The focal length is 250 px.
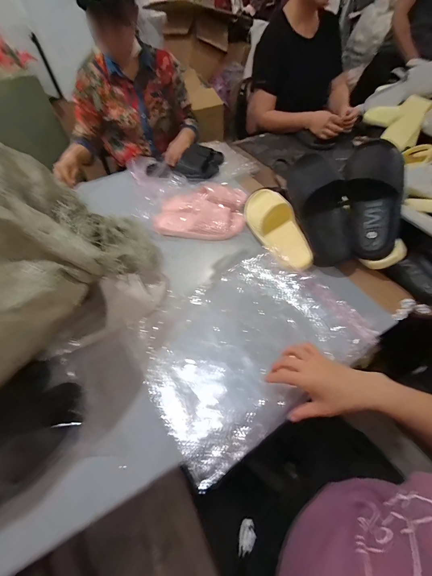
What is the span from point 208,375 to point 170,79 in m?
1.237

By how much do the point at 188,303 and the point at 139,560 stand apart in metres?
0.939

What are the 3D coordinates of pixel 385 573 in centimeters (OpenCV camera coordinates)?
(13.6, 23.0, 20.0)

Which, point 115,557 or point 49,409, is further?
point 115,557

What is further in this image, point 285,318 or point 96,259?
point 285,318

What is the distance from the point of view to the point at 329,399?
0.348 meters

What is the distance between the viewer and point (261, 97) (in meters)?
1.130

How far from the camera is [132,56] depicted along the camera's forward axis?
0.973 meters

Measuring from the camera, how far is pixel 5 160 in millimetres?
455

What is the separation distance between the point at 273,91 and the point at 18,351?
139.8cm

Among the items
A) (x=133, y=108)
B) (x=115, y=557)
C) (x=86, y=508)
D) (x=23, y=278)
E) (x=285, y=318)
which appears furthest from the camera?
(x=133, y=108)

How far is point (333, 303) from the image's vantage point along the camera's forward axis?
20.24 inches

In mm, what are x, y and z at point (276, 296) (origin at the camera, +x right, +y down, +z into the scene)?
(130, 19, 532)

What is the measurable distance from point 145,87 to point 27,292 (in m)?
1.130

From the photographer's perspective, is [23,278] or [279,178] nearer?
[23,278]

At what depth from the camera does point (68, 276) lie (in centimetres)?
34.2

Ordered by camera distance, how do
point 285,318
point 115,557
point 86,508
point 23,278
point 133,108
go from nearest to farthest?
point 23,278 → point 86,508 → point 285,318 → point 115,557 → point 133,108

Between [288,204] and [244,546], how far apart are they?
0.679 meters

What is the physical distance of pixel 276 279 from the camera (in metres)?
0.556

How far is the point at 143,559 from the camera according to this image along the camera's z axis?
0.831 m

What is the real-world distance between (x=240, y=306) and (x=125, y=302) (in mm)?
239

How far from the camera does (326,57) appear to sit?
1.091 meters

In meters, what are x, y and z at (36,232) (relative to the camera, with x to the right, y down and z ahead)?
(-0.233, -0.073, 0.324)
